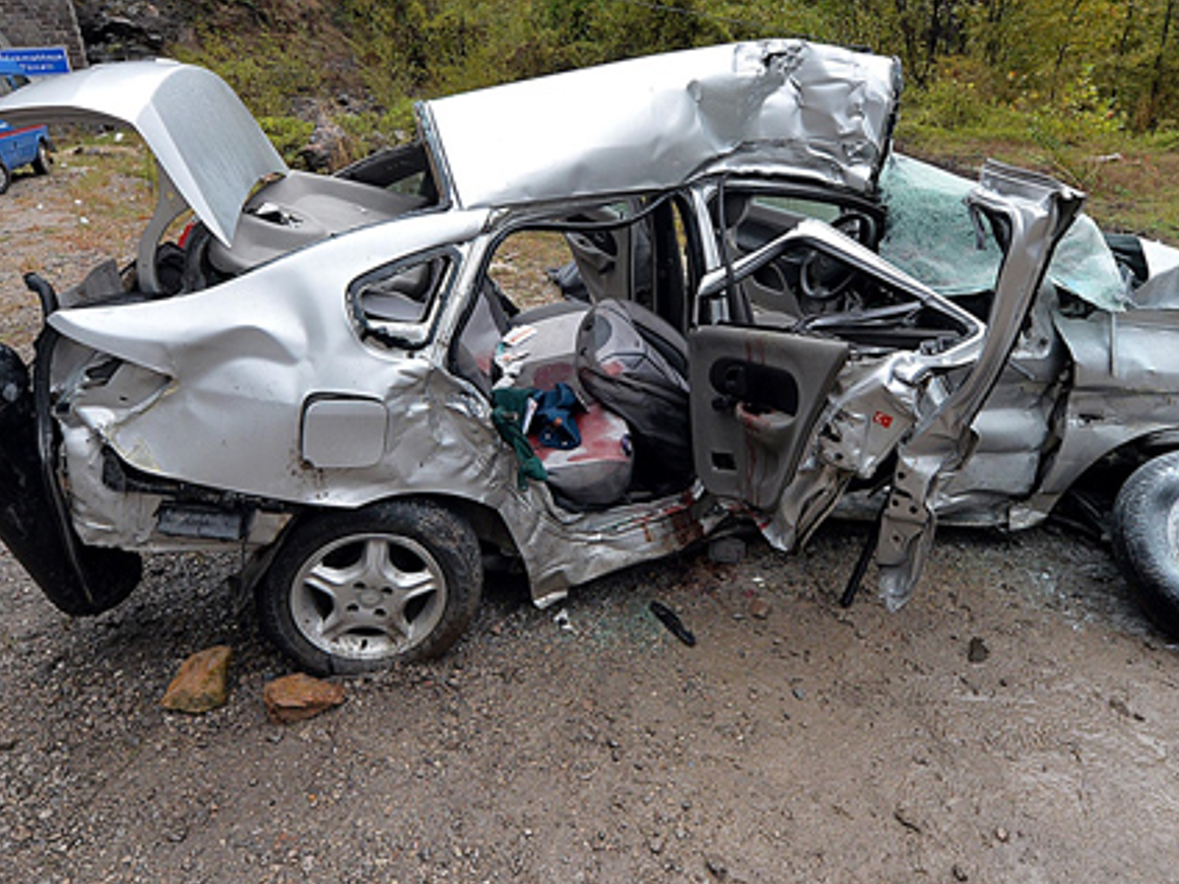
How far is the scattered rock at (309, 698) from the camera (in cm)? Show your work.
Endpoints: (264, 704), (344, 687)
Real span ≈ 25.6 cm
Span in pixels = √((344 - 264)² + (704 - 687)²) = 82 px
Focal length ≈ 780 px
Depth = focal length × real span / span in pixels = 780 × 25.6 / 82 = 243.5 cm
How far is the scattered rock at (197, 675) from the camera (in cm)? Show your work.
Endpoints: (161, 699), (227, 699)
Real span ≈ 21.3 cm
Span in pixels = 227 - 161 = 66 px
Depth = focal length × real span / span in pixels = 780 × 21.3 / 66 = 251.7 cm
